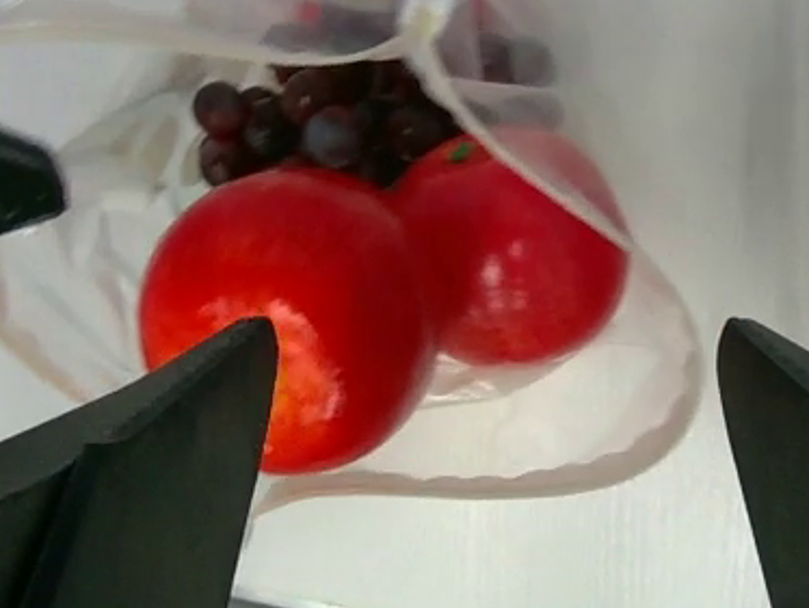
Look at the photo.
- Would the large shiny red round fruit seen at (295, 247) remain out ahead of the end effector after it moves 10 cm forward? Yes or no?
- No
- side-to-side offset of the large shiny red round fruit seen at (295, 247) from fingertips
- Left by 4.6 cm
